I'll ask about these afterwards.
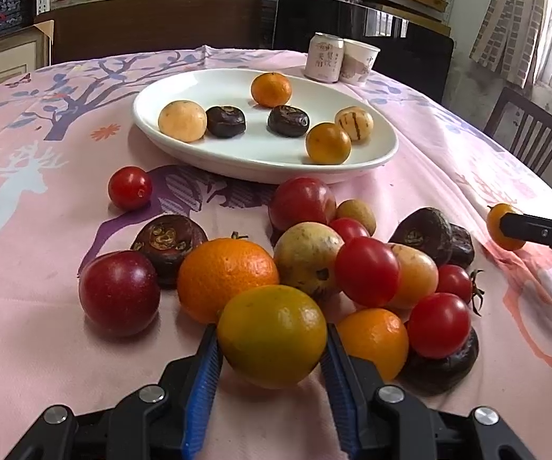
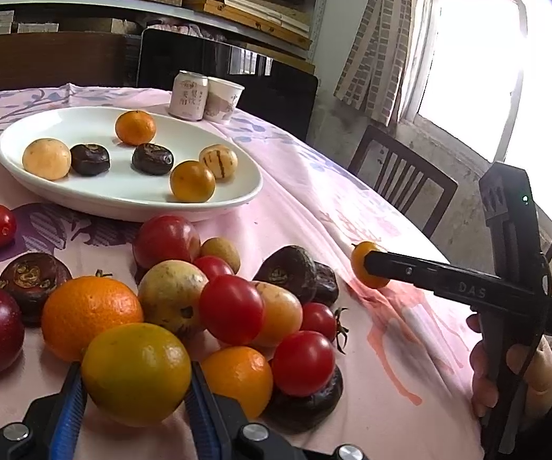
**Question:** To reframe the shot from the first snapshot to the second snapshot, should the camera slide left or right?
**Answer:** Right

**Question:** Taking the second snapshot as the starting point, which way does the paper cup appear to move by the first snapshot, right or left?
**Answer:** Right

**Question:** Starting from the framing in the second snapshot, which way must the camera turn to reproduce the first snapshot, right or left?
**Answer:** Left

